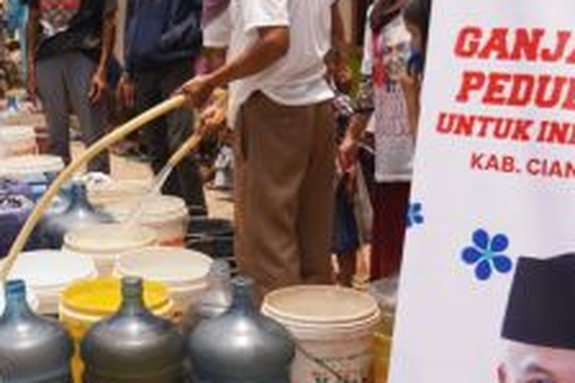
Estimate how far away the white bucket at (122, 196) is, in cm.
529.7
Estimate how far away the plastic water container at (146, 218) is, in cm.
475.8
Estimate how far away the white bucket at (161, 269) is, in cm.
405.1
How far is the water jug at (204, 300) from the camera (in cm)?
372.9
